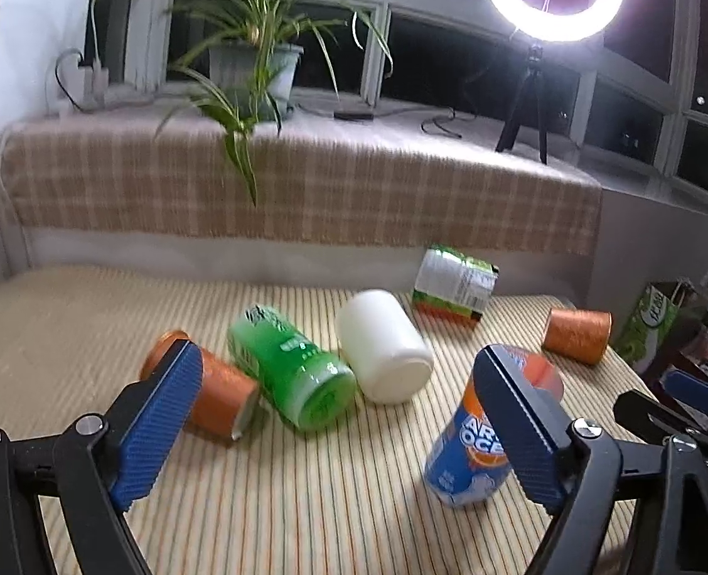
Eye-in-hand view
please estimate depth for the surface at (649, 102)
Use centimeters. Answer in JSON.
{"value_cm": 127.6}
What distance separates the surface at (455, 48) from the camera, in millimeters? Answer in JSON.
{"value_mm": 1081}
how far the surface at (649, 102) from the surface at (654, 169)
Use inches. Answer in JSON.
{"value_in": 14.6}
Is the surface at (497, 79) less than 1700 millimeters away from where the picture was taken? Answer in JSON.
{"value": true}
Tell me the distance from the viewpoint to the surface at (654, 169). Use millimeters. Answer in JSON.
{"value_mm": 1490}
